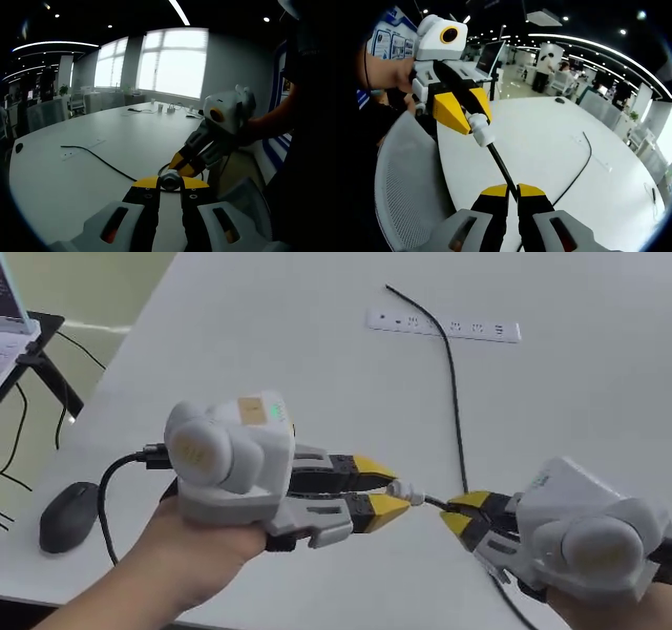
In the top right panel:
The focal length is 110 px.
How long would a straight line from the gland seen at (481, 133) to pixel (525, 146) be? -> 333 mm
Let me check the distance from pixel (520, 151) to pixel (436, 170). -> 294 mm
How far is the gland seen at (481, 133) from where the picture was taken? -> 100 mm
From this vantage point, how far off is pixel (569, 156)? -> 401 mm
